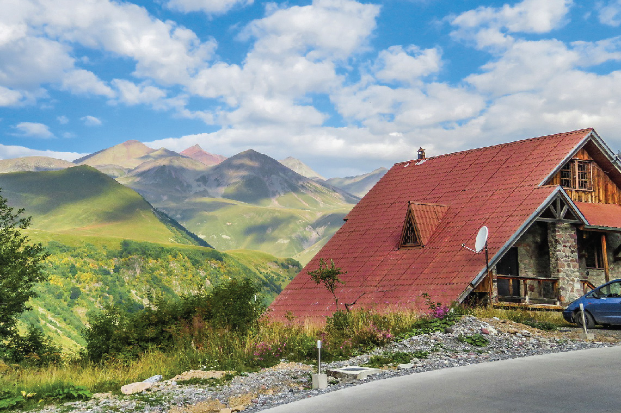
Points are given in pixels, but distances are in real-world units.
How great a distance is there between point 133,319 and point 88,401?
29.2 ft

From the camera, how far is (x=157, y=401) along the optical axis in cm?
997

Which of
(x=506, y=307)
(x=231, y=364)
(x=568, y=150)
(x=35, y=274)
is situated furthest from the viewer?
(x=568, y=150)

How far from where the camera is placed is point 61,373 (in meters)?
14.1

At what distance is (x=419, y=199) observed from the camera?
2660 cm

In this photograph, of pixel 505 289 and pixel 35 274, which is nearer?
pixel 35 274

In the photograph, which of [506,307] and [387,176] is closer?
[506,307]

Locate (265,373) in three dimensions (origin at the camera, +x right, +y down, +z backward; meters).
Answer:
(-0.92, 3.45, -12.24)

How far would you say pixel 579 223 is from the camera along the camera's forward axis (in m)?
22.0

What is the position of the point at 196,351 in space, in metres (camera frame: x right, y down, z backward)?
(-2.97, 3.76, -15.32)

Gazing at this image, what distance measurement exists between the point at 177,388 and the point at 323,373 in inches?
112

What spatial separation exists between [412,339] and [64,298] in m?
39.8

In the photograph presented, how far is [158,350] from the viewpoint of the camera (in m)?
17.1

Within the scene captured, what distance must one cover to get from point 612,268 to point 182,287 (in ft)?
157

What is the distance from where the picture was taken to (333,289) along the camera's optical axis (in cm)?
2141

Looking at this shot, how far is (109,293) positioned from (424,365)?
45872mm

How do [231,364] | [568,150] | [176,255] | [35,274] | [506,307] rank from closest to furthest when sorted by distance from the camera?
[231,364], [35,274], [506,307], [568,150], [176,255]

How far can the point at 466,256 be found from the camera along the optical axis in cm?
2040

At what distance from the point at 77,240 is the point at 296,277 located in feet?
134

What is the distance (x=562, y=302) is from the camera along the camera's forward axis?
2138cm

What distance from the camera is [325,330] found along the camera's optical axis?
16213 millimetres

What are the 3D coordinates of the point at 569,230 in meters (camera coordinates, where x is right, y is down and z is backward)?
(9.67, 0.90, -22.06)

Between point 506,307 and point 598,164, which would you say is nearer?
point 506,307
